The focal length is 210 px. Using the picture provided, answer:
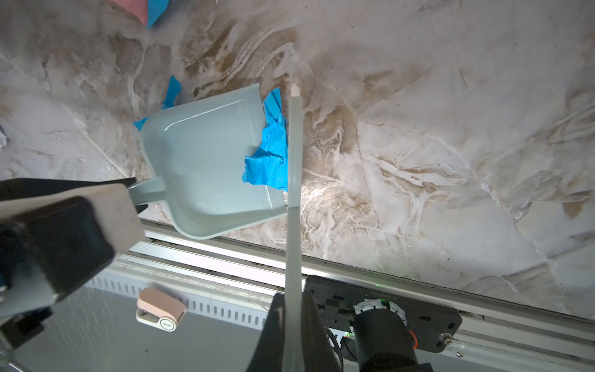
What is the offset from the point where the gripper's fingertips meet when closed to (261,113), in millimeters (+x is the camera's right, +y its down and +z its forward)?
(-30, -117, 114)

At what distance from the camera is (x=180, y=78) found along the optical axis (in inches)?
8.20

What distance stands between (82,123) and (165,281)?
21.7cm

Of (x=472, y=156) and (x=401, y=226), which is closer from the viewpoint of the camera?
(x=472, y=156)

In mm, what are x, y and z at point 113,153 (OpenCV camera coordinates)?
(-211, -34, 246)

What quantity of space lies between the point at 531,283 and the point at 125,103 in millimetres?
490

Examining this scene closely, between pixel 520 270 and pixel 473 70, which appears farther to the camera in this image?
pixel 520 270

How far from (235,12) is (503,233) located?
0.338 m

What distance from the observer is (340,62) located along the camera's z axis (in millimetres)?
187

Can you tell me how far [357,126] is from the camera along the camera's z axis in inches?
8.02

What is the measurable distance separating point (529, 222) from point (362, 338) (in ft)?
0.695

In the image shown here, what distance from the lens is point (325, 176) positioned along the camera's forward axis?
0.737ft

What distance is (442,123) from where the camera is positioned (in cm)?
19.4

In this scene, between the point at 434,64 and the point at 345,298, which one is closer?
the point at 434,64

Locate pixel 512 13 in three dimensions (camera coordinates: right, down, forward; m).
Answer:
(0.170, -0.124, 0.162)

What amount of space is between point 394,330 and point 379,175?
16.1cm

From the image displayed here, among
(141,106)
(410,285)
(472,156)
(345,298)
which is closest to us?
(472,156)

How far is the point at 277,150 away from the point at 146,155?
0.116 meters

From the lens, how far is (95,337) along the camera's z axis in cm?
37.9

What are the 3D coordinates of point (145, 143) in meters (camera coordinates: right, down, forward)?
(-0.129, -0.034, 0.183)

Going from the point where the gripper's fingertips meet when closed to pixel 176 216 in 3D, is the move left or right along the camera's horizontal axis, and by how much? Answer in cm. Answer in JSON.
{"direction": "left", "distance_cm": 11.5}

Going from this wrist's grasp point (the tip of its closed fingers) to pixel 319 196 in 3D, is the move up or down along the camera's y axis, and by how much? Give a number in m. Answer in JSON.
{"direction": "up", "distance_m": 0.038}

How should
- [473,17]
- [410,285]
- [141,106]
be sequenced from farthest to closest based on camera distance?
1. [410,285]
2. [141,106]
3. [473,17]

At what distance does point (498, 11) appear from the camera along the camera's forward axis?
0.163 m

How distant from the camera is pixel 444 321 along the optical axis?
26.7cm

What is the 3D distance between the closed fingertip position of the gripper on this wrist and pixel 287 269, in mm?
14

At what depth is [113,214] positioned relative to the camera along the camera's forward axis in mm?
95
